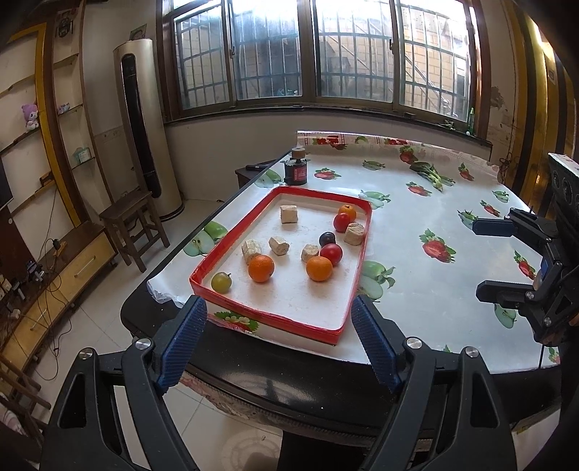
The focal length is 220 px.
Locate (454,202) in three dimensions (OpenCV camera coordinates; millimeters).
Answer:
(479, -96, 462)

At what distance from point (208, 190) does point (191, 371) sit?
2078mm

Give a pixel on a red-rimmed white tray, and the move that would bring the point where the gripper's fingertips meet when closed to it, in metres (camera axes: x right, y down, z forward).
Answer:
(232, 237), offset (-0.074, -0.035, 0.225)

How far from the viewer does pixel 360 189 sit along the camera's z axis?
0.522 m

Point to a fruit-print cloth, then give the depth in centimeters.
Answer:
(434, 290), 26.2 centimeters

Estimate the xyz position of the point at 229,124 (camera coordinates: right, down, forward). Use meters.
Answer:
(-0.395, -0.916, 1.612)

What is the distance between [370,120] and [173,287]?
1.508 m

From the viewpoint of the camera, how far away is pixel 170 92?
5.252 feet

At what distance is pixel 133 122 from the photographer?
1.371m

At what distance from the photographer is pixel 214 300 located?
263 millimetres

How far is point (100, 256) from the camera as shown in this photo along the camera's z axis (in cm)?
127.9

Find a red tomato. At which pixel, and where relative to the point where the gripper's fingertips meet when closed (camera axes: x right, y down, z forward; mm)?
(331,253), offset (75, -12, 176)

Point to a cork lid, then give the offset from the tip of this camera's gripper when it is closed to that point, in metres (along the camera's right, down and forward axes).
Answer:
(298, 153), offset (0.050, -0.238, 0.381)

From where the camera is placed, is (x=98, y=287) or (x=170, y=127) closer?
(x=98, y=287)

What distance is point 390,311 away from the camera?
0.249 metres

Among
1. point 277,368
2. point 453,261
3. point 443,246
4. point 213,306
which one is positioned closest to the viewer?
point 277,368

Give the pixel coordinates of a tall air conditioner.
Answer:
[147, 126]

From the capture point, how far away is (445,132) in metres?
1.065

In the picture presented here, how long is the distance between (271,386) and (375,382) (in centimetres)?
10.5

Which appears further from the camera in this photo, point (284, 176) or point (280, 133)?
point (280, 133)

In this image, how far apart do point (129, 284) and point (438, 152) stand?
189.7 cm

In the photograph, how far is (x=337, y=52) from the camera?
1179 millimetres

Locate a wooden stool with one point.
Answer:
[129,217]
